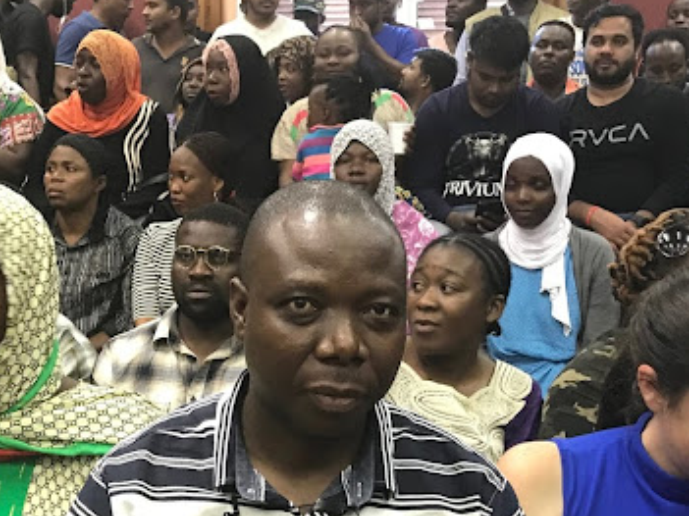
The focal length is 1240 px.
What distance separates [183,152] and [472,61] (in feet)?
3.61

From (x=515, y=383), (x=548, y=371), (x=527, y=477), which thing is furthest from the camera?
(x=548, y=371)

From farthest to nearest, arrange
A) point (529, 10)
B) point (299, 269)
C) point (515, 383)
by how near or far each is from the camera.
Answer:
point (529, 10) → point (515, 383) → point (299, 269)

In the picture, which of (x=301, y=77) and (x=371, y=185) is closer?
(x=371, y=185)

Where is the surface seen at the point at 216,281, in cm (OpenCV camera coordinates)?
(-31, 6, 297)

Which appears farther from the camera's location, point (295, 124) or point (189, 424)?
point (295, 124)

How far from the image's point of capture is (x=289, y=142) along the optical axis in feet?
16.7

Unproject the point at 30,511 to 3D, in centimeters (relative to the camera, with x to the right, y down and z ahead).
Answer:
(-42, 34, 163)

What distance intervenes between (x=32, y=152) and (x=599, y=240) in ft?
7.36

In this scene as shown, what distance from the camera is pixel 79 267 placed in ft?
13.1

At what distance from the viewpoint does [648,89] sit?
4.55m

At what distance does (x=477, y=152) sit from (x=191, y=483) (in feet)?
10.9

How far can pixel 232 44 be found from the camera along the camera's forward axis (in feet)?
16.7

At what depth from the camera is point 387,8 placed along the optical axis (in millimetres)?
6970

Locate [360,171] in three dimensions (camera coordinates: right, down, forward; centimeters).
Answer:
(5, -28, 412)

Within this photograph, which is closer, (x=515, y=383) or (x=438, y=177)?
(x=515, y=383)

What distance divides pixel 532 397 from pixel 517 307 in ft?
2.53

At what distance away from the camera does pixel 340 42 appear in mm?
5378

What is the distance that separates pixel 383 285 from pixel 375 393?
0.11 meters

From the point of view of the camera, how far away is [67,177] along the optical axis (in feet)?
13.2

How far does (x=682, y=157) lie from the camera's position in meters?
4.45

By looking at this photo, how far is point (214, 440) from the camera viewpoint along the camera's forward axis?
131 centimetres

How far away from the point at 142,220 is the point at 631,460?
122 inches
